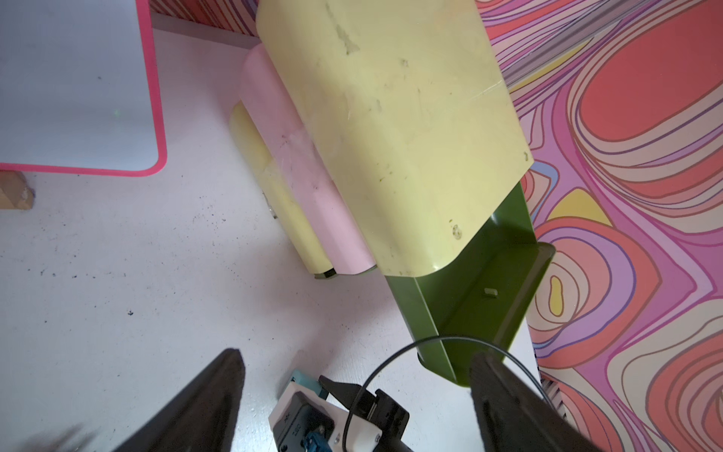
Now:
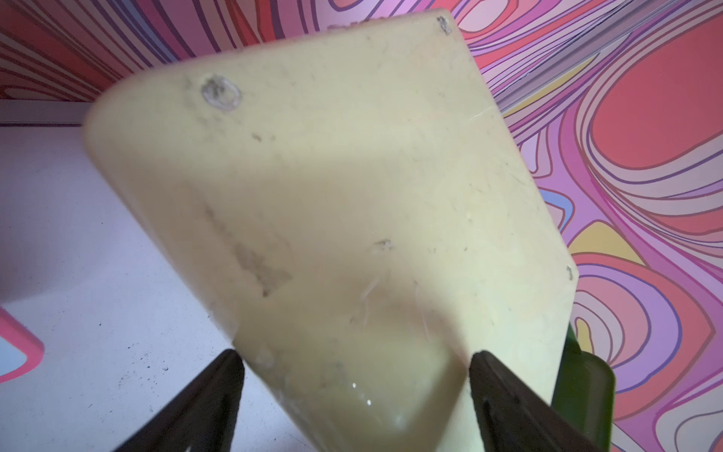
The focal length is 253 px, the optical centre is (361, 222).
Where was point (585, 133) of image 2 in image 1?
[574, 110]
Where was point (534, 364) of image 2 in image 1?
[490, 183]
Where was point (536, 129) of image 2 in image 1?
[534, 105]
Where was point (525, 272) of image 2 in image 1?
[492, 134]
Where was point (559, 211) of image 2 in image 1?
[546, 180]
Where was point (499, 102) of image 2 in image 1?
[506, 77]
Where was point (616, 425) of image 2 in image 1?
[574, 369]
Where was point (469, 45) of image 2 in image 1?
[481, 15]
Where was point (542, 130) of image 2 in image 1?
[539, 106]
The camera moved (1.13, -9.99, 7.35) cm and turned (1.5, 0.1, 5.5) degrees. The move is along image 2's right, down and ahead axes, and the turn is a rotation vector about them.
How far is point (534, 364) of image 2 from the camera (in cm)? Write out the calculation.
Match in image 1: (490, 183)
Lens distortion: small, but non-square pixels can throw off triangulation
Depth by eye ≈ 12.6 cm
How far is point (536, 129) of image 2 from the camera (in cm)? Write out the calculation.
Match in image 1: (534, 105)
Lens distortion: small, but non-square pixels can throw off triangulation
Depth by eye ≈ 54.4 cm
